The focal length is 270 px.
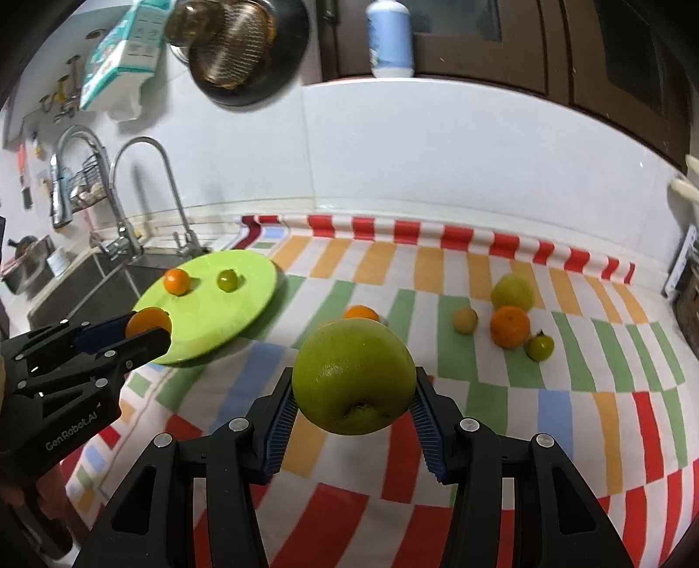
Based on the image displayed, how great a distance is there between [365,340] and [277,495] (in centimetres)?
14.6

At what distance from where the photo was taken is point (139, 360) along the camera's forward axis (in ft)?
0.383

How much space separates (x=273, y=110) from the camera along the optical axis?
32.4 centimetres

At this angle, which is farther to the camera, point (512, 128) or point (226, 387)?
point (512, 128)

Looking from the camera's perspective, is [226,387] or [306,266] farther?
[306,266]

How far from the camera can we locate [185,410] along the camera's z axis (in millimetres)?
196

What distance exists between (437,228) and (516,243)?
0.121m

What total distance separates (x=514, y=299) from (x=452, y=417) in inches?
8.26

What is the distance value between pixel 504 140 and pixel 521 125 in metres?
0.036

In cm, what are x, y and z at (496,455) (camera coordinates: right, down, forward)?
(3.9, 4.2, 5.7)

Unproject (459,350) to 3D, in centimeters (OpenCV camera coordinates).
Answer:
(10.0, 4.7, 23.7)

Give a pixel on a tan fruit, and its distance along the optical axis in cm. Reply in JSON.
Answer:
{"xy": [464, 320], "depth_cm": 24.4}

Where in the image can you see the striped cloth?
(481,415)

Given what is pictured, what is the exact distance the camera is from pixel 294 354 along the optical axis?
247 millimetres

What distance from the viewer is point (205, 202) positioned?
0.474 m

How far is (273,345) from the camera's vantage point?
0.841 ft

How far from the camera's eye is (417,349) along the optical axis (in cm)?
24.3

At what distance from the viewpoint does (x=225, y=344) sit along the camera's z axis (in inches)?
10.16

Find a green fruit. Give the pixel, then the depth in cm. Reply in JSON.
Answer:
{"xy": [512, 292], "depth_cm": 24.0}

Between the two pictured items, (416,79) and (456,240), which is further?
(456,240)

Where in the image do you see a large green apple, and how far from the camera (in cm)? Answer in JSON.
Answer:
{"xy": [354, 376], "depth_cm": 8.6}
